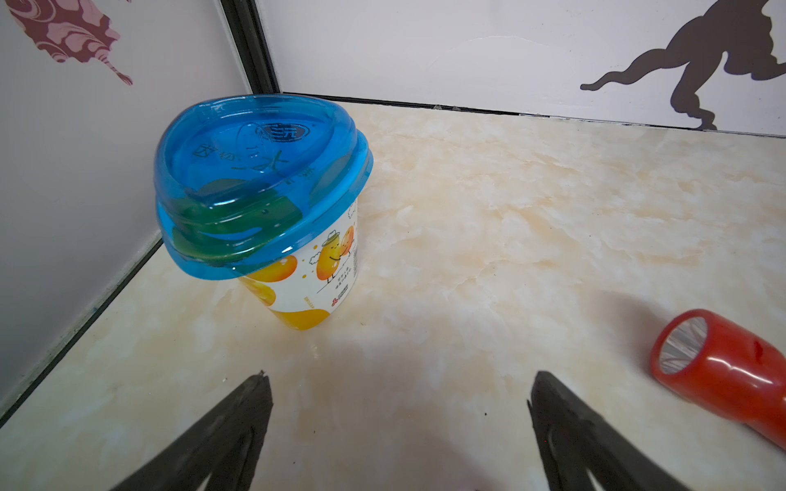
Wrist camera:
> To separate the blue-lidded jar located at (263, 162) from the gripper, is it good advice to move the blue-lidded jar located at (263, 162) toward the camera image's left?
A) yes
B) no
A) yes
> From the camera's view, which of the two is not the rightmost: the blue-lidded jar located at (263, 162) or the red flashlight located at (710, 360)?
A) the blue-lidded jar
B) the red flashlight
A) the blue-lidded jar
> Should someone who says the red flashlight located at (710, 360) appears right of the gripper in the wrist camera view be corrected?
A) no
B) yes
A) no
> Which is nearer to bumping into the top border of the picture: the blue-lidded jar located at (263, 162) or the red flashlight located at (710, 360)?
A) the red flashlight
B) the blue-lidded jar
B) the blue-lidded jar
